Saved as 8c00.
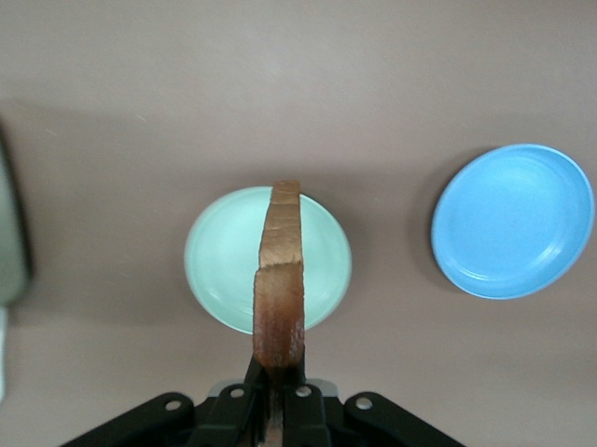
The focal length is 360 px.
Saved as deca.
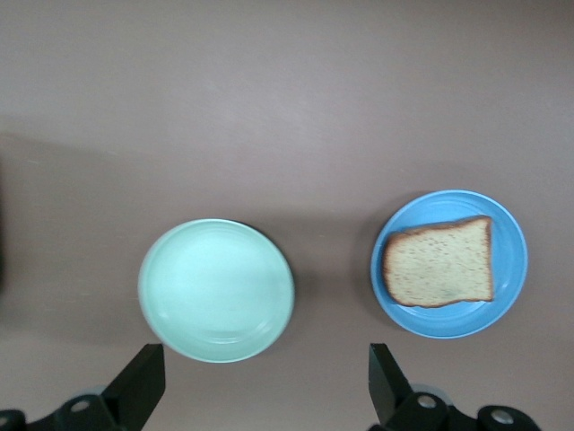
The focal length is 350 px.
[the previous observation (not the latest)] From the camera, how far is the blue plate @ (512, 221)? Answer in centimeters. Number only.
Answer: 45.5
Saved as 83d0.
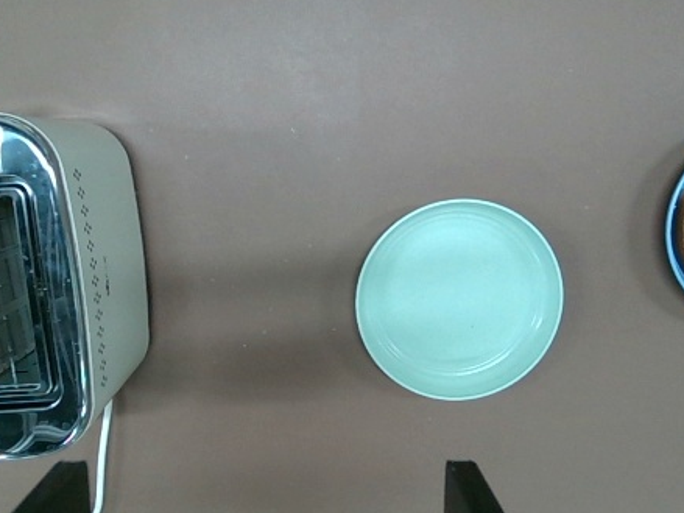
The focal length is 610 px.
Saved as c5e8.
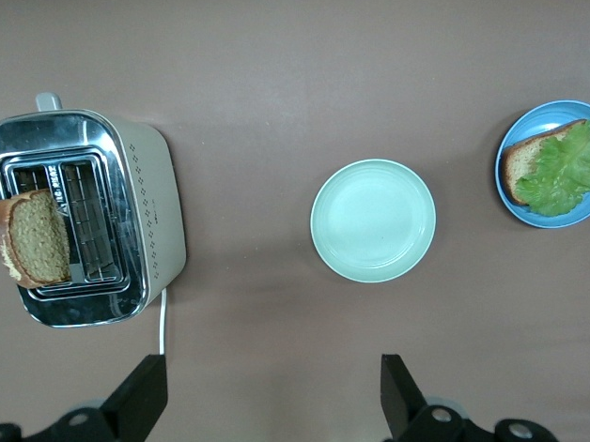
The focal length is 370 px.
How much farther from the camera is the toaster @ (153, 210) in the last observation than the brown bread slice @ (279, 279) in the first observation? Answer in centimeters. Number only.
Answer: 33.6
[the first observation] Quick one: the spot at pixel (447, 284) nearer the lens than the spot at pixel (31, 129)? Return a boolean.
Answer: False
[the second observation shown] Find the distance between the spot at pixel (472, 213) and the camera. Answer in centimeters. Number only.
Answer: 44.6
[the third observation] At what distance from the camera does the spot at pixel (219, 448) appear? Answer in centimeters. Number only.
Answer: 62.5
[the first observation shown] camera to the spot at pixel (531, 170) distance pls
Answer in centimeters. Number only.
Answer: 43.6
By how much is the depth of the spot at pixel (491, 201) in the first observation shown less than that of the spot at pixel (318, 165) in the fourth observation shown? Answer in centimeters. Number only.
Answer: 13.5
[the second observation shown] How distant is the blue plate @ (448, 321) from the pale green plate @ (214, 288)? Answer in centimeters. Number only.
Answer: 31.9
